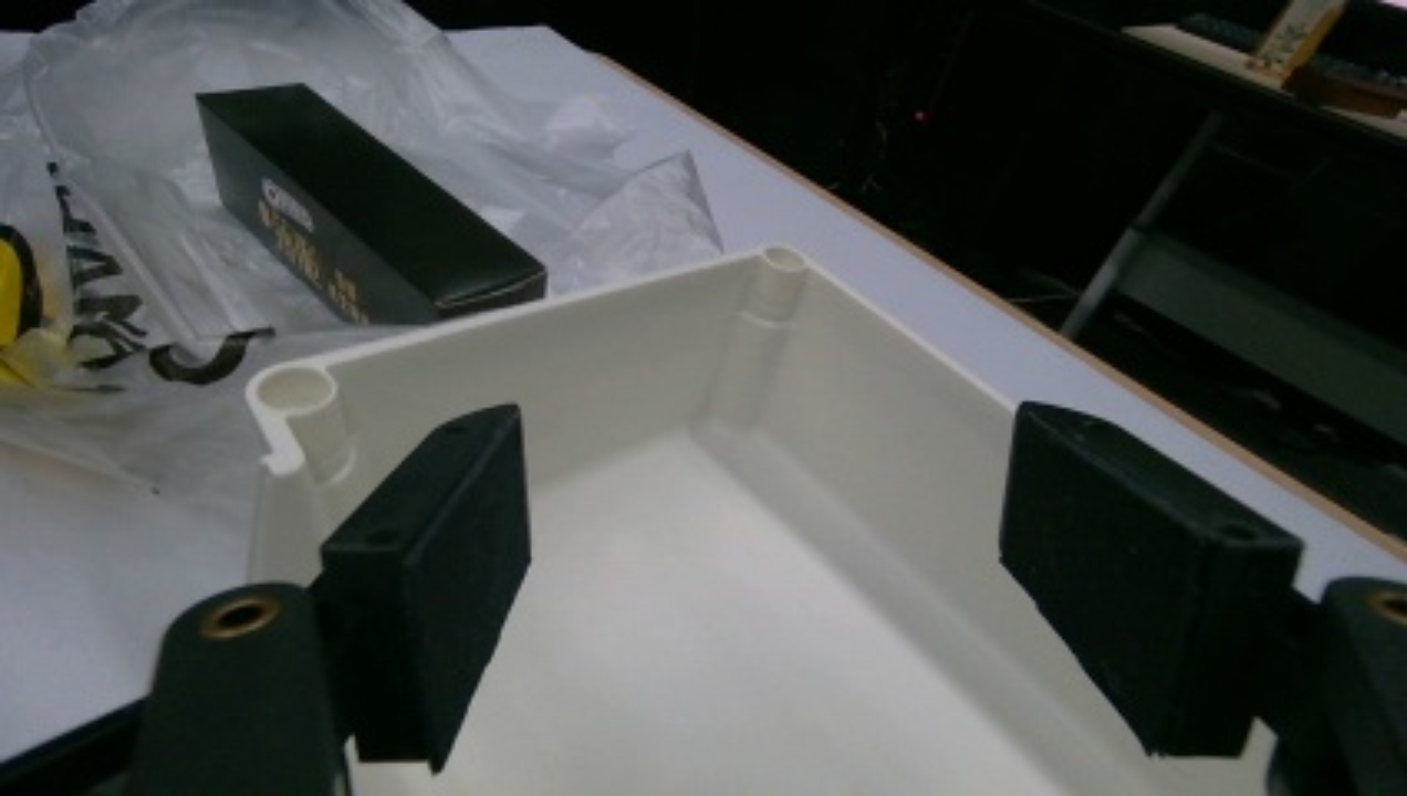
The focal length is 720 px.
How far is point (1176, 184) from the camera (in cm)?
149.9
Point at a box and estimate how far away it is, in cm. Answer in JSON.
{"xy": [370, 230], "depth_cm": 26.8}
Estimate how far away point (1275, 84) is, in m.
0.988
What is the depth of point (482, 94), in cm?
39.4
